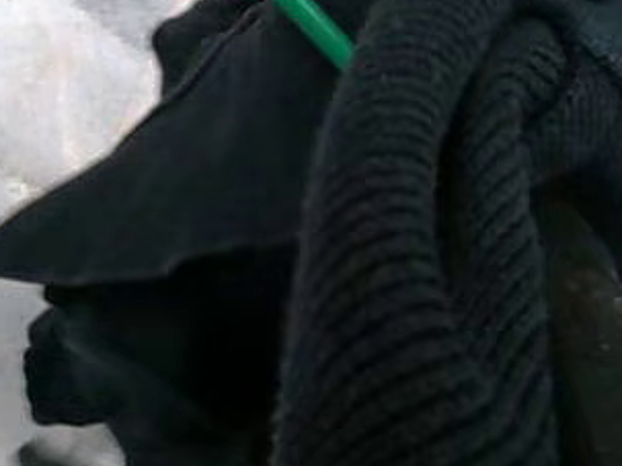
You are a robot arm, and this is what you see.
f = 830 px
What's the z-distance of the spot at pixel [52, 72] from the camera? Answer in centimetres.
82.6 centimeters
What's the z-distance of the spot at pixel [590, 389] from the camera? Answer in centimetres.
5.9 centimeters
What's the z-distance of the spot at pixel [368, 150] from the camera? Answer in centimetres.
6.1 centimeters
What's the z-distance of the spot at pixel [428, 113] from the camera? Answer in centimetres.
6.3 centimeters
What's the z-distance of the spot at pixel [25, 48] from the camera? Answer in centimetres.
82.3 centimeters
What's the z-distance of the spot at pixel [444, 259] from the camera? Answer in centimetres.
6.2 centimeters
